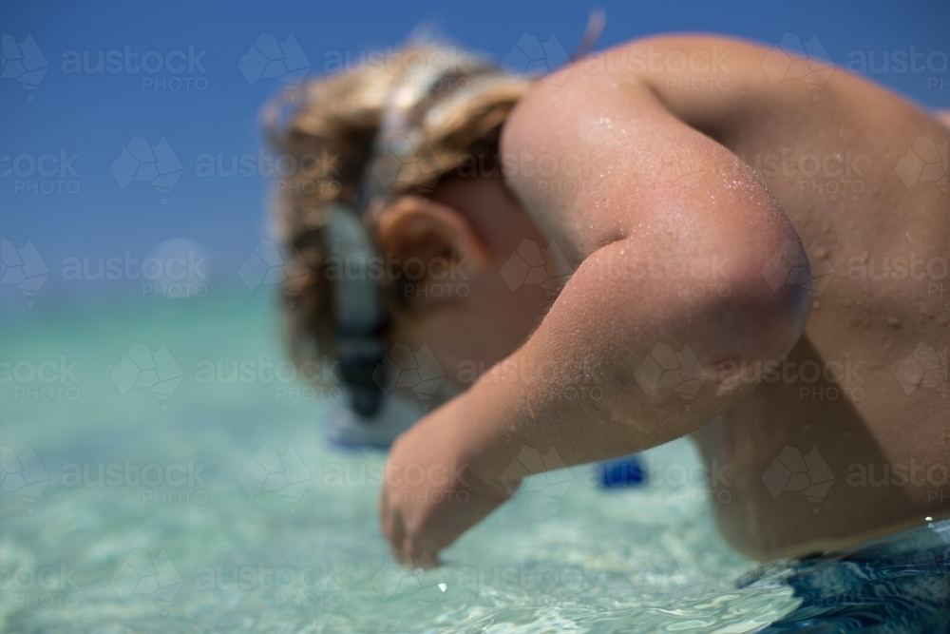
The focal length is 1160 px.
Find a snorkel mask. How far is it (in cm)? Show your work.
Location: (354, 244)
Endpoints: (339, 442), (442, 54)
Span in the image = sqrt((442 - 339)^2 + (442 - 54)^2) = 401 px
Physical span ≈ 21.0 cm
Depth = focal length * physical span / span in the image = 1160 * 21.0 / 401 = 60.7 cm
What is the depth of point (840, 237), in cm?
37.6
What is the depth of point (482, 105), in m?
0.546
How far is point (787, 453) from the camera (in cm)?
39.1
